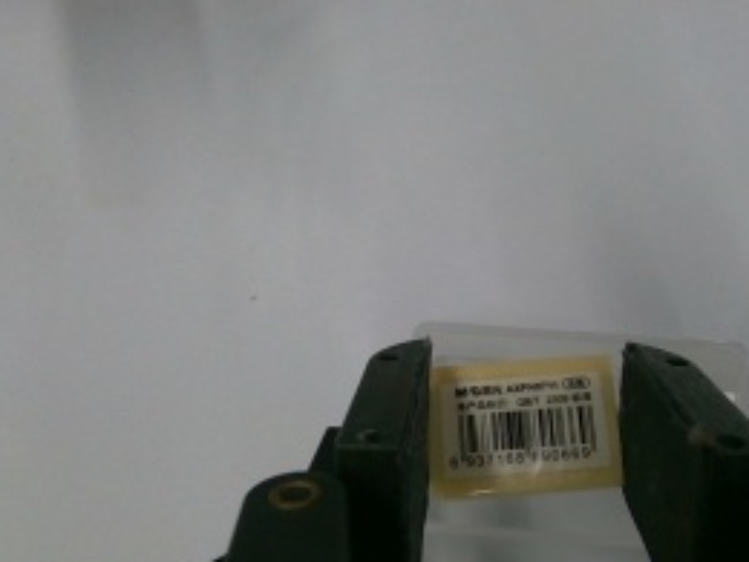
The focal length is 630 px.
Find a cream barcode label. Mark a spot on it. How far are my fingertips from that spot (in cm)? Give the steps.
Where the fingertips would meet: pixel (512, 382), depth ≈ 11.2 cm
Cream barcode label: pixel (525, 410), depth ≈ 9.5 cm
Forward = object depth - fingertip depth = 9.5 - 11.2 = -1.7 cm
Right of the fingertips ≈ 0.1 cm
Down from the fingertips ≈ 0.3 cm
Straight-line distance = √(forward² + right² + down²) = √((-1.7)² + 0.1² + 0.3²) = 1.7 cm
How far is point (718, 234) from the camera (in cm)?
16.3
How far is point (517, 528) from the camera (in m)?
0.143
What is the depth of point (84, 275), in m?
0.165
